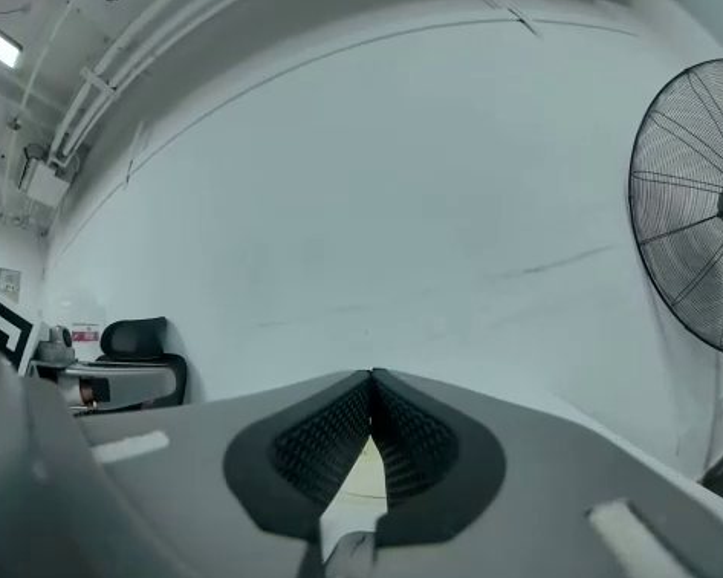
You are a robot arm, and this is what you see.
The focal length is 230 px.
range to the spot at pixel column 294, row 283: 63.5 centimeters.
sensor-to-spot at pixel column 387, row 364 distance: 54.9 centimeters.
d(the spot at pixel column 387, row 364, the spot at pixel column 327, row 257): 31.5 centimeters.
